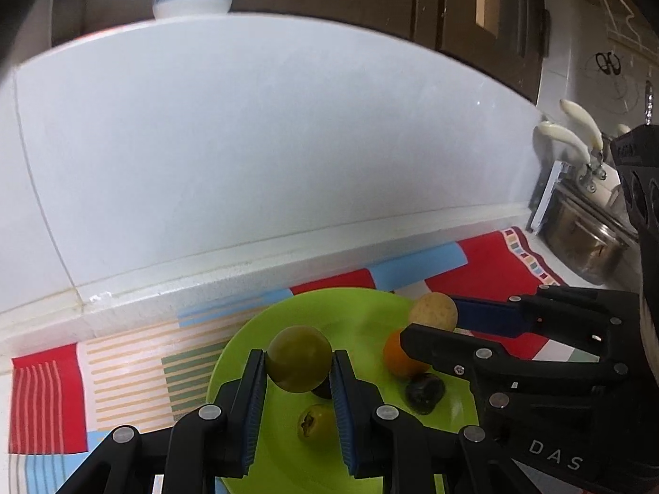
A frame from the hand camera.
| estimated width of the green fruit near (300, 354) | 2.6 centimeters |
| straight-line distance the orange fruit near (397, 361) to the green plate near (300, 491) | 11.5 centimeters |
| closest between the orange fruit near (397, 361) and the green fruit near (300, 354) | the green fruit |
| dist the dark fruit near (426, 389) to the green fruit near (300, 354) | 12.3 centimeters |
